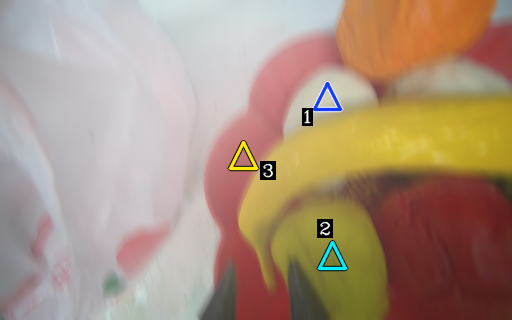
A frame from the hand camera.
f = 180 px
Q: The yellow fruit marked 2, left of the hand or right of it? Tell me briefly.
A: right
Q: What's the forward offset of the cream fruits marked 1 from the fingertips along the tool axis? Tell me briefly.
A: Around 2.1 inches to go.
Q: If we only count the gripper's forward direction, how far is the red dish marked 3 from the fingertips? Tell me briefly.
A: Roughly 2.9 inches ahead of the tips.
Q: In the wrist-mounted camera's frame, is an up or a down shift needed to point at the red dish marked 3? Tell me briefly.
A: The answer is up.
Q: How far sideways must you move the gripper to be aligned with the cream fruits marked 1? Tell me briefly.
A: It comes to 1.7 inches to the right.
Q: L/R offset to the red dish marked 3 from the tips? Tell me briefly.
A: Close to 0.5 inches to the left.
